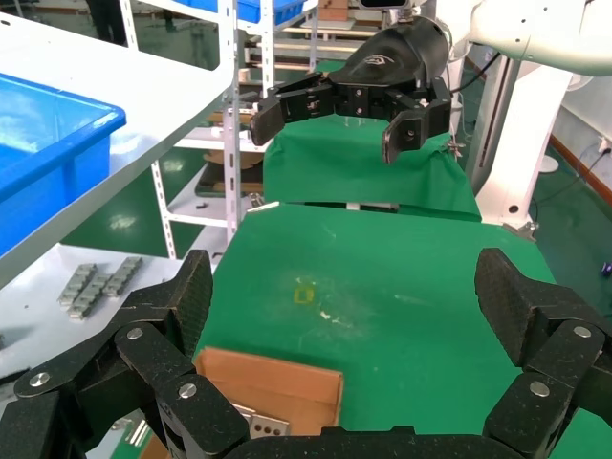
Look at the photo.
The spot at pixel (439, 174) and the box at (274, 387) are 1.00 m apart.
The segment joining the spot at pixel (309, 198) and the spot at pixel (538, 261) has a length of 0.79 m.
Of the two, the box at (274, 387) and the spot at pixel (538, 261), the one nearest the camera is the box at (274, 387).
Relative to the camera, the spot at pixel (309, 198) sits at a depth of 1.42 m.
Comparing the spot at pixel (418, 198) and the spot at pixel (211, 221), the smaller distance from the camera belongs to the spot at pixel (418, 198).
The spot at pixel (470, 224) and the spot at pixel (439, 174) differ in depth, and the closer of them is the spot at pixel (470, 224).
